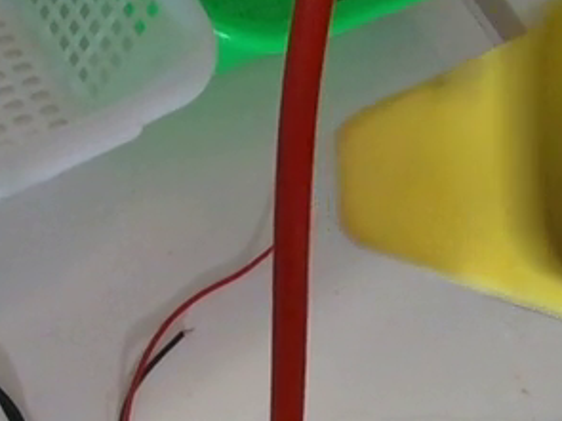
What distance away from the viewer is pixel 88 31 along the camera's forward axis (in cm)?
40.0

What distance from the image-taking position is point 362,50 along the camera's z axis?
1.784ft

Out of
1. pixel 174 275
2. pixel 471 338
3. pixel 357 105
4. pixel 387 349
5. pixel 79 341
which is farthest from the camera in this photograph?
pixel 357 105

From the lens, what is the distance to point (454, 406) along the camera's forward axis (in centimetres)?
46.4

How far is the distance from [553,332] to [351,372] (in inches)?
6.68

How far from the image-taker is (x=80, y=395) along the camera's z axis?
37.1 cm

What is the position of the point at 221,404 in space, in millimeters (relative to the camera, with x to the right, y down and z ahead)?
(-32, 106, 401)

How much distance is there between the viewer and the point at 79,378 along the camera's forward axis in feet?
1.227

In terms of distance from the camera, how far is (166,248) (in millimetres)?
421

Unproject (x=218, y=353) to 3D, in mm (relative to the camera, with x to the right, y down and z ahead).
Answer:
(-35, 79, 411)

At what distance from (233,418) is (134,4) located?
8.66 inches

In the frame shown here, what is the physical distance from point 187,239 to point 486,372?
216 mm

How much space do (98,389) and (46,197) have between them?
10.7cm

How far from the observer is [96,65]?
0.405 meters

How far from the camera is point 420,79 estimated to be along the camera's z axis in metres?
0.559

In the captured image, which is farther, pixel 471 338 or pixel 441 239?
pixel 471 338

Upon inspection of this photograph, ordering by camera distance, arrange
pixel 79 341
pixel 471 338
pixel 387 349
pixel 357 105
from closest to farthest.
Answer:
pixel 79 341 → pixel 387 349 → pixel 471 338 → pixel 357 105

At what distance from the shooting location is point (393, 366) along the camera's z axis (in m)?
0.456

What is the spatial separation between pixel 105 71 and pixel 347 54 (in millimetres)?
197

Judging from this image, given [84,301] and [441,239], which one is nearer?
[441,239]

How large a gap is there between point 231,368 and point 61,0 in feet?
0.717

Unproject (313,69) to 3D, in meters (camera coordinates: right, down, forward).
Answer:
(0.003, -0.012, 0.063)

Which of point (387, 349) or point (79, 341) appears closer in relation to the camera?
point (79, 341)
